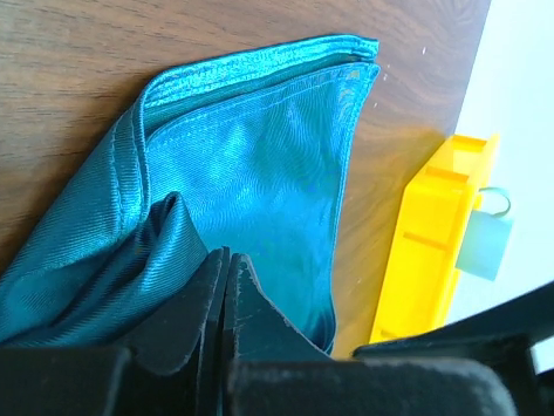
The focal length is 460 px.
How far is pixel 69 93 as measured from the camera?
0.307ft

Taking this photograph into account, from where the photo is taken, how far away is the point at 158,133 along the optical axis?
119mm

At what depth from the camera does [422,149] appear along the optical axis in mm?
476

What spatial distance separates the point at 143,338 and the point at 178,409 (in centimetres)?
3.2

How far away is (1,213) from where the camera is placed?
88mm

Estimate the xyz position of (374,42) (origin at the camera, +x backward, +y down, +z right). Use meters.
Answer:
(-0.241, -0.088, 0.052)

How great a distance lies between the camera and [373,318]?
0.500m

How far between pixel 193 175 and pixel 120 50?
47 mm

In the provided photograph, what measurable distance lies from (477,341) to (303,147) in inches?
5.39

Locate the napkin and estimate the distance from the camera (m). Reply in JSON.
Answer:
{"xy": [247, 159], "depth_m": 0.164}

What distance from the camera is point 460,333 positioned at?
24.8 centimetres

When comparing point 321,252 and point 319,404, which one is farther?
point 321,252

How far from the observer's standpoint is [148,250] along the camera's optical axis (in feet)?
0.384

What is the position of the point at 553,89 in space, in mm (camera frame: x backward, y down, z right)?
(-666, -171, 399)

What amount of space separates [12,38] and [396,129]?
12.20 inches

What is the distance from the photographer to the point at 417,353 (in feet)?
0.829

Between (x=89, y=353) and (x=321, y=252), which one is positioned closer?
(x=89, y=353)

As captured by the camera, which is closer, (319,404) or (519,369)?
(319,404)
